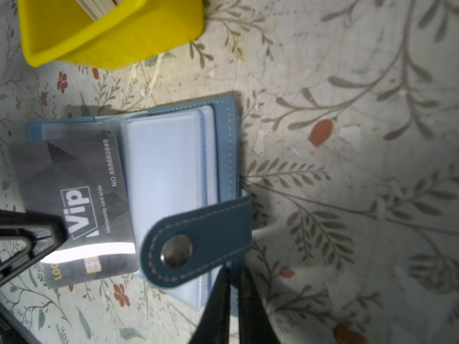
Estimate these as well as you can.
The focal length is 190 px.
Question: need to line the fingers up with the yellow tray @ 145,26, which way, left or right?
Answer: left

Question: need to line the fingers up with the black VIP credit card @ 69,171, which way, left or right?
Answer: left

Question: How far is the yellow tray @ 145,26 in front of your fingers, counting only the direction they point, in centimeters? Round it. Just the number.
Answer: 3

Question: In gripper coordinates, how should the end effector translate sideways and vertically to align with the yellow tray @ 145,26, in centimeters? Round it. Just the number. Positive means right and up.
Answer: (-4, 10)

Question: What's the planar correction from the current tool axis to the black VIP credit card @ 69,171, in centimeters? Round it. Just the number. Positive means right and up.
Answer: (-9, 4)

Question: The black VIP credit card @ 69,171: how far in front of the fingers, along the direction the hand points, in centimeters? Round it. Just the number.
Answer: 3

